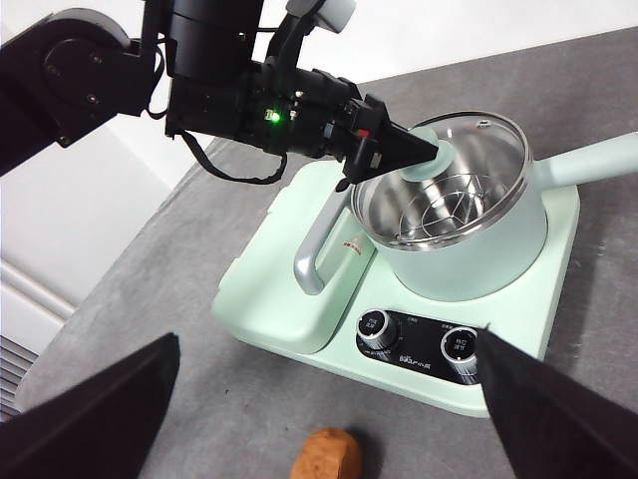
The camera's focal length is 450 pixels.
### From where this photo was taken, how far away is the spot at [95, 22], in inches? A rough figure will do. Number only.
11

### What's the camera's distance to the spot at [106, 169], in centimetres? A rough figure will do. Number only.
153

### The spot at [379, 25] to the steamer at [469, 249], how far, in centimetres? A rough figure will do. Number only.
56

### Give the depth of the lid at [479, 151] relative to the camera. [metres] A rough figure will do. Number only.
0.40

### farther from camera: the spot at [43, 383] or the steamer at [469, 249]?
spot at [43, 383]

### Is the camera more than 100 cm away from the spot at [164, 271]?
no

